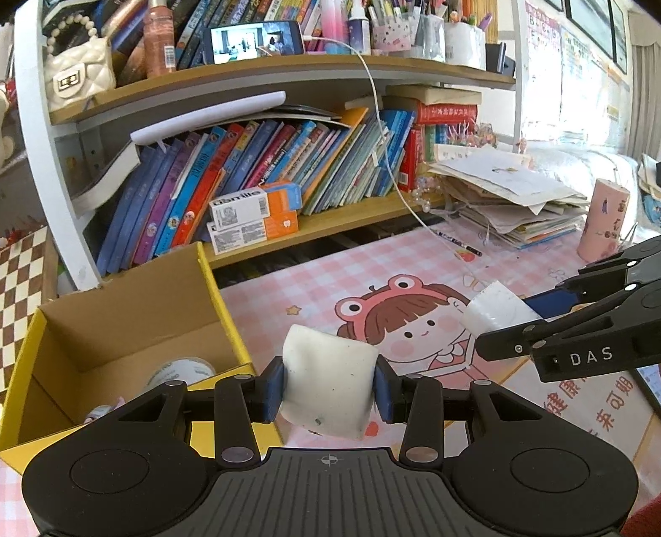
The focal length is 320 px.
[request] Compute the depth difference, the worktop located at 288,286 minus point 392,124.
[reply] -0.132 m
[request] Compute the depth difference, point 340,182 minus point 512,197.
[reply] 0.181 m
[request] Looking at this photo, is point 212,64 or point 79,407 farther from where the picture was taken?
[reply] point 212,64
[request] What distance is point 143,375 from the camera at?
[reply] 0.320 m
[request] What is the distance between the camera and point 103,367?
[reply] 0.325 m
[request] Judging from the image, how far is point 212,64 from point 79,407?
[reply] 0.470 m
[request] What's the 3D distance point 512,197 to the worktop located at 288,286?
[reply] 0.363 m
